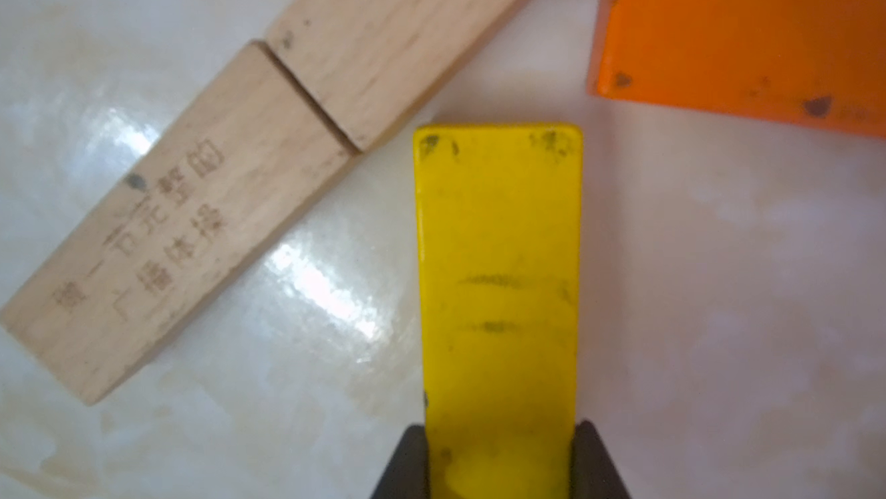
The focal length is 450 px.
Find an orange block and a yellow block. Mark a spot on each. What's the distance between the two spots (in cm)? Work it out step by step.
Orange block: at (857, 27), depth ≈ 7.1 cm
Yellow block: at (498, 277), depth ≈ 8.0 cm
Difference across the image ≈ 6.8 cm
Depth difference = 8.0 − 7.1 = 0.9 cm
Distance = √(difference across the image² + depth difference²) = √(6.8² + 0.9²) = 6.9 cm
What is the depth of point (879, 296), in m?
0.10
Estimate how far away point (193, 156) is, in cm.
7.9
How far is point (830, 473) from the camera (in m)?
0.10
